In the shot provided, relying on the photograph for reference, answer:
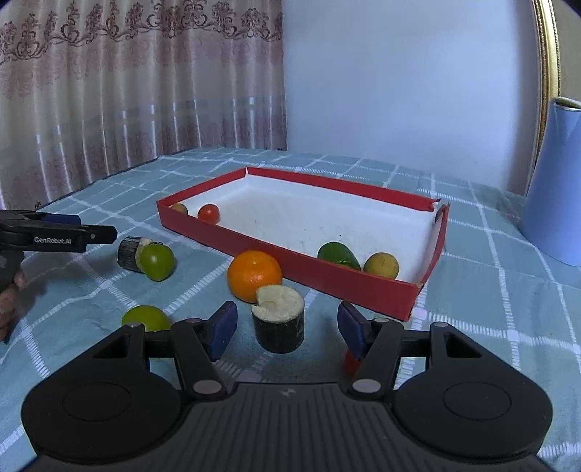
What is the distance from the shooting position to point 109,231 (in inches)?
8.95

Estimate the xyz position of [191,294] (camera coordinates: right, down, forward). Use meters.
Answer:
(-0.082, 0.045, 0.220)

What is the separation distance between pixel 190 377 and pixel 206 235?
0.745 ft

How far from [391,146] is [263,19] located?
94.6cm

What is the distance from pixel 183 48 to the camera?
88.1 centimetres

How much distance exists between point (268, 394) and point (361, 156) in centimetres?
122.1

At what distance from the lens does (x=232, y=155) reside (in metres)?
0.703

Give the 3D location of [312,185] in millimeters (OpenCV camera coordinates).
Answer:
(38, -83, 396)

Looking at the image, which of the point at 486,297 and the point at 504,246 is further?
the point at 504,246

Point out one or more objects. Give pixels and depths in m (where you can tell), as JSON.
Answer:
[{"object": "red box", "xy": [291, 256], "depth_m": 0.215}, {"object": "small yellow fruit", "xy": [179, 208]}, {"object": "blue paper roll", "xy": [556, 182]}, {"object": "red tomato", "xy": [209, 213]}, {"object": "green fruit", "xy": [338, 255], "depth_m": 0.213}]

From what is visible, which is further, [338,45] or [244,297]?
[338,45]

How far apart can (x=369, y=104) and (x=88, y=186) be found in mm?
1076

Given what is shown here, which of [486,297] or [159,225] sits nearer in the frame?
[486,297]

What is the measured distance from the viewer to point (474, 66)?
648mm

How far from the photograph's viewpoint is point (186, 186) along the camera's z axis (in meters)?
0.477

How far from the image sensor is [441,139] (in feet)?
2.861

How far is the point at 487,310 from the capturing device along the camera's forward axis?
186 mm

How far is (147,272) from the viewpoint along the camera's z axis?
229 mm
